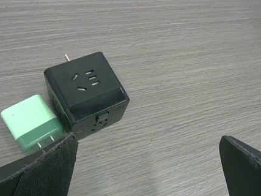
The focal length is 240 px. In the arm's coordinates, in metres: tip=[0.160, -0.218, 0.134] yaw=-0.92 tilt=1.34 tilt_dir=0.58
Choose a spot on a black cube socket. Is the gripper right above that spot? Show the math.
Black cube socket: pixel (85, 94)
Going straight down, the gripper lands at: (117, 178)
Gap right in the image ~ -0.043 m
Gap up in the image ~ 0.061 m
Image right, in the arm's axes = (cos(yaw), sin(yaw)) = (cos(-0.92), sin(-0.92)) = (0.606, -0.796)
Image up, in the arm's axes = (-sin(yaw), cos(yaw)) = (0.796, 0.606)
Move = gap right * image right + gap up * image up = -0.043 * (0.606, -0.796) + 0.061 * (0.796, 0.606) = (0.022, 0.071) m
New position = tip + move = (0.160, -0.218) + (0.022, 0.071) = (0.182, -0.147) m
Distance to move = sqrt(0.022**2 + 0.071**2) = 0.074 m
Lined up (within 0.02 m)? 0.074 >= 0.02, so no
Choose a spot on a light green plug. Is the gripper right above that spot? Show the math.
Light green plug: pixel (33, 125)
Going straight down, the gripper lands at: (117, 178)
Gap right in the image ~ -0.087 m
Gap up in the image ~ 0.038 m
Image right, in the arm's axes = (cos(yaw), sin(yaw)) = (cos(-0.92), sin(-0.92)) = (0.606, -0.796)
Image up, in the arm's axes = (-sin(yaw), cos(yaw)) = (0.796, 0.606)
Move = gap right * image right + gap up * image up = -0.087 * (0.606, -0.796) + 0.038 * (0.796, 0.606) = (-0.022, 0.092) m
New position = tip + move = (0.160, -0.218) + (-0.022, 0.092) = (0.138, -0.126) m
Distance to move = sqrt((-0.022)**2 + 0.092**2) = 0.095 m
Lined up (within 0.02 m)? 0.095 >= 0.02, so no
